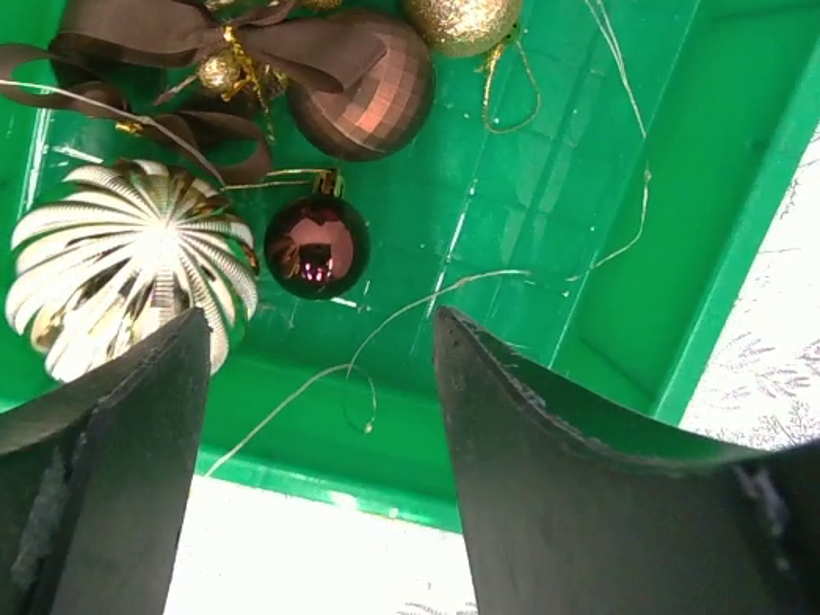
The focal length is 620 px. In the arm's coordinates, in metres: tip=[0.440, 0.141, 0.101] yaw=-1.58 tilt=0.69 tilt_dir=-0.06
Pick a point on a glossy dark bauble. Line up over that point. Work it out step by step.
Glossy dark bauble: at (315, 245)
Going straight down, the gripper lands at: (312, 274)
Error right in the picture ≈ 0.001 m
Error up in the picture ≈ 0.009 m
Picture right, in the arm's axes = (cos(yaw), sin(yaw)) = (cos(-1.58), sin(-1.58)) = (-0.009, -1.000)
Picture up, in the arm's axes = (-sin(yaw), cos(yaw)) = (1.000, -0.009)
Move = error right × picture right + error up × picture up = 0.001 × (-0.009, -1.000) + 0.009 × (1.000, -0.009) = (0.009, -0.001) m
New position = tip + move = (0.440, 0.141) + (0.009, -0.001) = (0.449, 0.140) m
Length of the move = √(0.009² + (-0.001)²) = 0.009 m
Lined up before moving (within 0.02 m)? 0.009 < 0.02, so yes
